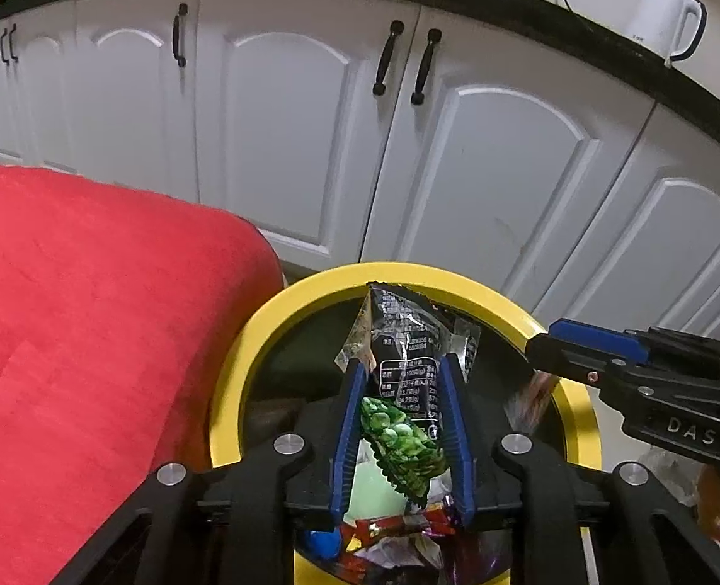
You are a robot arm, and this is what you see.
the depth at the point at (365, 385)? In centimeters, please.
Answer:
10.9 centimeters
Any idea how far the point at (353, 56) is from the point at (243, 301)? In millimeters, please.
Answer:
460 millimeters
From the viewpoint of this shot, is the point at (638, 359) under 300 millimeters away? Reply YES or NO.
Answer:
YES
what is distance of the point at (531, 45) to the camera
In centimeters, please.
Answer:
42.7 centimeters
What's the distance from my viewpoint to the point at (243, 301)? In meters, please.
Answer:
0.243 meters
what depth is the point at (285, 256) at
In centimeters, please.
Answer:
85.9 centimeters
